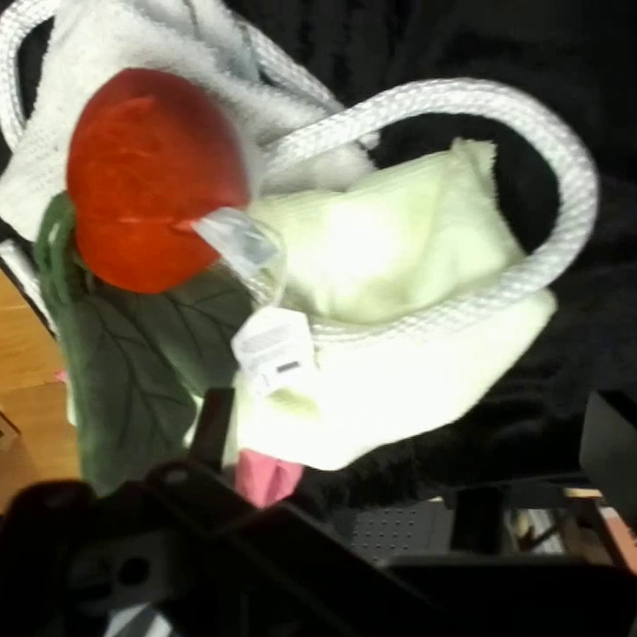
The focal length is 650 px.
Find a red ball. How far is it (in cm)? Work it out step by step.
Location: (150, 178)
Edge pixels: (139, 69), (173, 286)
Size in the image = sqrt((173 - 139)^2 + (286 - 69)^2) = 220 px
Actual size: about 7.7 cm
Distance = focal length * actual size / size in the image = 650 * 7.7 / 220 = 22.8 cm
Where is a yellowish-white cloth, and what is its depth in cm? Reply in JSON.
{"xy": [376, 231], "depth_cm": 28.2}
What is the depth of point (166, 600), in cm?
11.4
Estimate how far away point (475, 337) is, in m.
0.286
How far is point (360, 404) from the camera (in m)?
0.309
